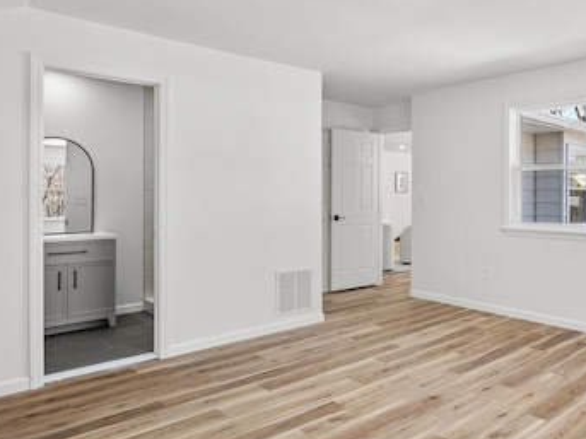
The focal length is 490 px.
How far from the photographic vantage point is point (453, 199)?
5.39 metres

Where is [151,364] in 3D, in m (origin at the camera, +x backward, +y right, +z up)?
(-4.02, -1.02, -1.08)

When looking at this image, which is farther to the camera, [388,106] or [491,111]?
[388,106]

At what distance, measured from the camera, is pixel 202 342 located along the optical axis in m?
4.31

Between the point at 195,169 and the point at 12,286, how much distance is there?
145 centimetres

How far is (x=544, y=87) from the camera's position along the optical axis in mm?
4389

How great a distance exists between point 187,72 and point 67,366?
2428 mm

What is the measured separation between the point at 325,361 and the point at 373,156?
3.56m

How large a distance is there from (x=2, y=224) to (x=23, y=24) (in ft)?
4.30

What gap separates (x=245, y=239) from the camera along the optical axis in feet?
14.9

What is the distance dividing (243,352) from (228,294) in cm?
55

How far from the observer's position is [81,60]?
3721mm

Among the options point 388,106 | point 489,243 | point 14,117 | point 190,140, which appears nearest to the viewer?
point 14,117

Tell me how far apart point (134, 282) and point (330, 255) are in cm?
229

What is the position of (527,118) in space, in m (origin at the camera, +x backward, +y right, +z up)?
(-4.74, 2.48, 1.07)

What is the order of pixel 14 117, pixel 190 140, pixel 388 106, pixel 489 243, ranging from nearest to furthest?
pixel 14 117 → pixel 190 140 → pixel 489 243 → pixel 388 106

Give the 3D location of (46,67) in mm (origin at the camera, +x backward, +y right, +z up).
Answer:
(-3656, -1629, 1051)

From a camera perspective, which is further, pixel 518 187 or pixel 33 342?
pixel 518 187

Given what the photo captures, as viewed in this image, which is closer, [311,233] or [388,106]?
[311,233]

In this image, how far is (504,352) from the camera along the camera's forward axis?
12.2 ft

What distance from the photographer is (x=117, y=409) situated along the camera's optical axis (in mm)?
3228

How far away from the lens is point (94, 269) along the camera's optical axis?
5.24 metres

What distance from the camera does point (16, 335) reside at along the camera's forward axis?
11.8 ft
